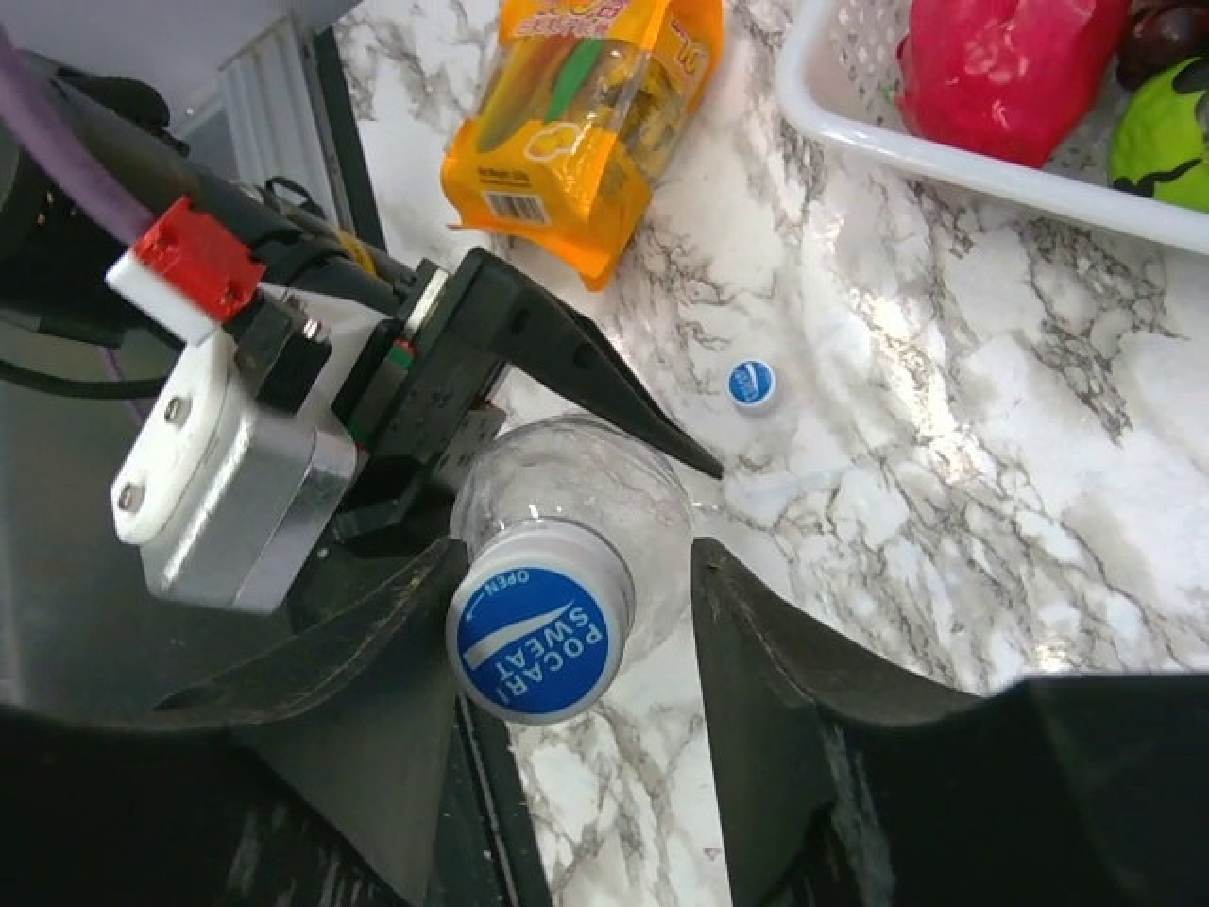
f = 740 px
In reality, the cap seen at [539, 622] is 1.1 in wide.
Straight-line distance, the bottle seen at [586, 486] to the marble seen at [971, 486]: 11.5 in.
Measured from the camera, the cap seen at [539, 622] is 4.7 in away.
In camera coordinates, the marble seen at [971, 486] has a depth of 15.0 in.
